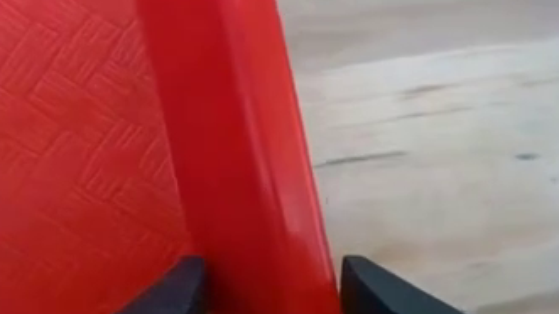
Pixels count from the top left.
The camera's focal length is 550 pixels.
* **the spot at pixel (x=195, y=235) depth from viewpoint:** 10.9 cm
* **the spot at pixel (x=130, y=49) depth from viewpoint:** 11.1 cm
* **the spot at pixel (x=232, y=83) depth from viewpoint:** 9.4 cm
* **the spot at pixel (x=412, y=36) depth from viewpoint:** 12.8 cm
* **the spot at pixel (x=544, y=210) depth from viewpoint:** 13.6 cm
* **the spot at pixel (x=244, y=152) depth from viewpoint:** 9.4 cm
